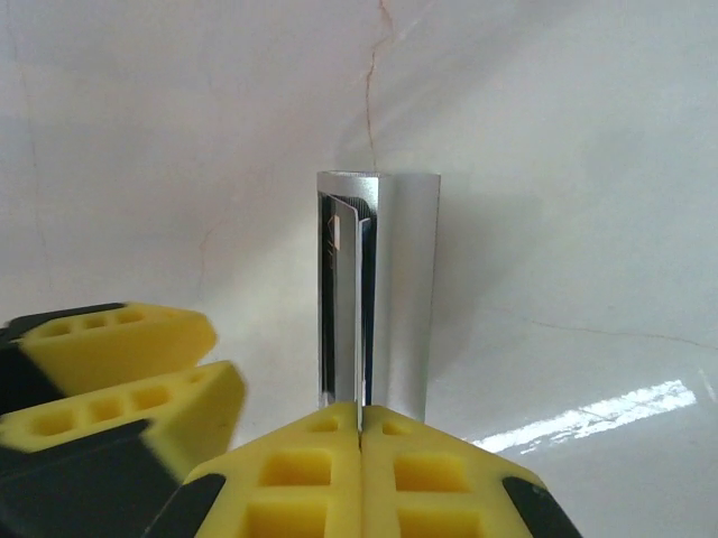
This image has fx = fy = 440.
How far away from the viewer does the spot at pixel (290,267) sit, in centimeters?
20.1
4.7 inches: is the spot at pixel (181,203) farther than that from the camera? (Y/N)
Y.
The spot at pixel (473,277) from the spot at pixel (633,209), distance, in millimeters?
54
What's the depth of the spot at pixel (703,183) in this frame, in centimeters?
12.1
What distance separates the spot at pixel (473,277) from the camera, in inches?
6.3
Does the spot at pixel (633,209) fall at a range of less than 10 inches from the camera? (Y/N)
Y.
